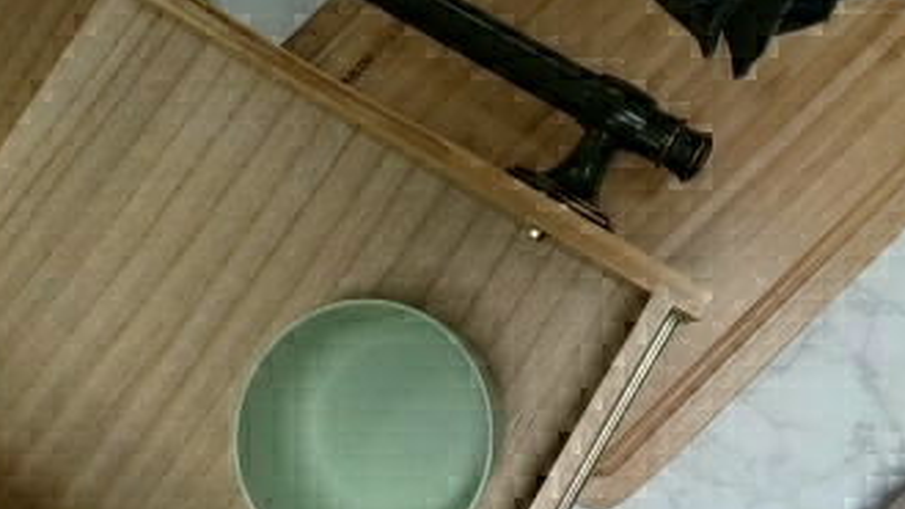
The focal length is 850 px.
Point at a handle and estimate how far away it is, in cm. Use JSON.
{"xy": [444, 17], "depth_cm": 37.4}
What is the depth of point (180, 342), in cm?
42.1
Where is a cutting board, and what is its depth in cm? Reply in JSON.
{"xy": [859, 116], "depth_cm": 43.0}
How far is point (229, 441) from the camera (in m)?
0.414
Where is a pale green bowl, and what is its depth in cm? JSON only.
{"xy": [361, 425], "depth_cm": 40.3}
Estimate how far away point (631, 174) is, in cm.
43.2
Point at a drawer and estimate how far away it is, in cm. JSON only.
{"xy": [171, 199], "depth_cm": 43.0}
